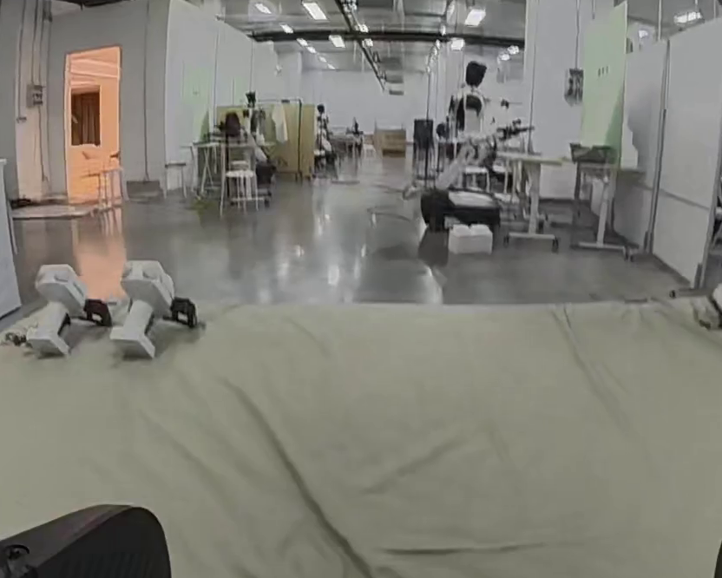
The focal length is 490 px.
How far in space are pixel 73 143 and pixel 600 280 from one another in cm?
753.8

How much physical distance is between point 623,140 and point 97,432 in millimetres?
4132

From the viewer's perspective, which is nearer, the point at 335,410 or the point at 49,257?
the point at 335,410

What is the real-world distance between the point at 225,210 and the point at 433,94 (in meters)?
3.766

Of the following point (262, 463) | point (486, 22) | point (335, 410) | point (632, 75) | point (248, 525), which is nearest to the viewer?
point (248, 525)

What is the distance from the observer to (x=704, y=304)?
1.092 metres

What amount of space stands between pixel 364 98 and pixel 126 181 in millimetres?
3935

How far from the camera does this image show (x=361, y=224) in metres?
4.913

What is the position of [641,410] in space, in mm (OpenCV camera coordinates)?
(447, 203, 692)

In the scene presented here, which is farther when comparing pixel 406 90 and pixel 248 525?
pixel 406 90

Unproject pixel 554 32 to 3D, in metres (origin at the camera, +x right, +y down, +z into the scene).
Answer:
(2.390, -3.346, 5.456)

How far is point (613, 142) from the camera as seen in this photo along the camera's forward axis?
3.591 m

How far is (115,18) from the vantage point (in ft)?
20.433

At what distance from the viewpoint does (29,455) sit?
2.005 feet

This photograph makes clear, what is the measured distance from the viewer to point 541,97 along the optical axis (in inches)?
225.04

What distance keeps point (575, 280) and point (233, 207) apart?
164.52 inches

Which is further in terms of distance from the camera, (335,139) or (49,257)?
(335,139)

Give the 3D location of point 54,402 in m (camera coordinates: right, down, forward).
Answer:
(-0.546, 0.196, 0.760)

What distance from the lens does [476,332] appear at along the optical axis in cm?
103.1

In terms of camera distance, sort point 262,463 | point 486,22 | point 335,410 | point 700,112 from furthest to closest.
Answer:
point 486,22
point 700,112
point 335,410
point 262,463

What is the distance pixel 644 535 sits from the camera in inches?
17.60

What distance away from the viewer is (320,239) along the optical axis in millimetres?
4357

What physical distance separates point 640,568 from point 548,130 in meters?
6.210
